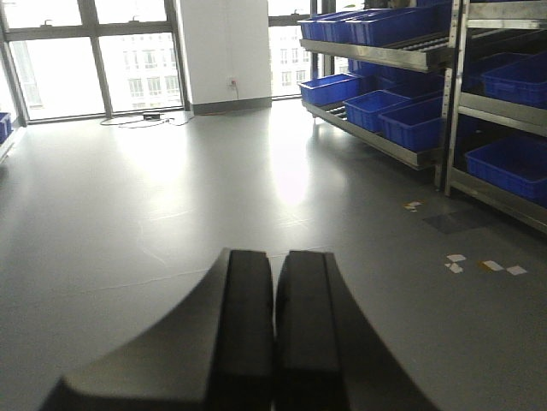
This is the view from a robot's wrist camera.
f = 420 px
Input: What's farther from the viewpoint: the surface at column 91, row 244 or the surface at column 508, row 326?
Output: The surface at column 91, row 244, it's more distant.
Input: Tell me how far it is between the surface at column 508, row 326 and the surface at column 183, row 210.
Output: Roughly 159 centimeters.
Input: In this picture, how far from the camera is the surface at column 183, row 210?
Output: I'd say 233 centimeters.
